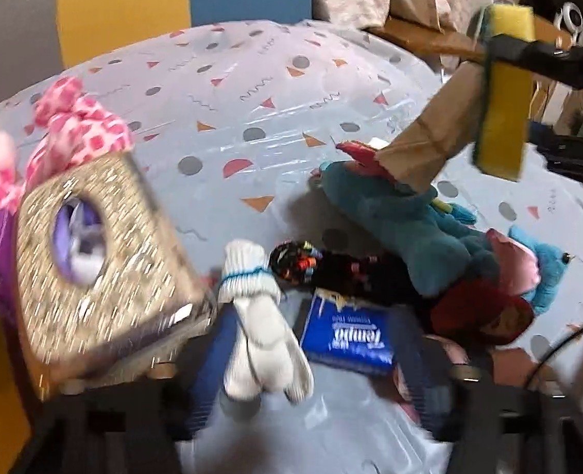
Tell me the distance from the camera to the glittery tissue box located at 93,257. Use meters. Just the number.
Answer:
0.151
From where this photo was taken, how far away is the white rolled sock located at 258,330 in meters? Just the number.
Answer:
0.210
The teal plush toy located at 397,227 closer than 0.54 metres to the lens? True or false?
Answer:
True
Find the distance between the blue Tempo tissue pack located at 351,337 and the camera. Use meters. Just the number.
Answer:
0.215
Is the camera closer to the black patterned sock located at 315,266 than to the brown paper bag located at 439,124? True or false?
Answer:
False
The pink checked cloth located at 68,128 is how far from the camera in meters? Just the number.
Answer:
0.193
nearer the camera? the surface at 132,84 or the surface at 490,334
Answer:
surface at 490,334
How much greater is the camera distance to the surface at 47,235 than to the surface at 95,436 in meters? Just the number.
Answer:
0.099
